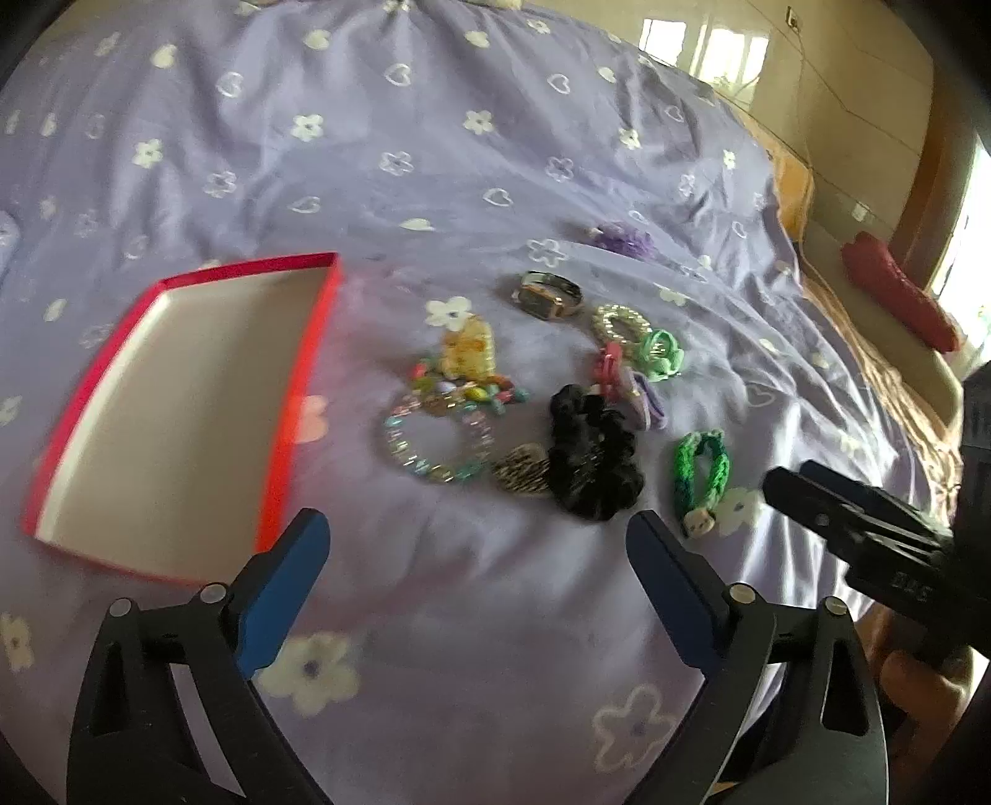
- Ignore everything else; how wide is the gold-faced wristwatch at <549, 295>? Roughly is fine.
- 2 in.
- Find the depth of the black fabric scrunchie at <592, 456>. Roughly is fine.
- 8 in.
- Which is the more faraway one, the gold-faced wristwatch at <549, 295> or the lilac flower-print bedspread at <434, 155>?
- The lilac flower-print bedspread.
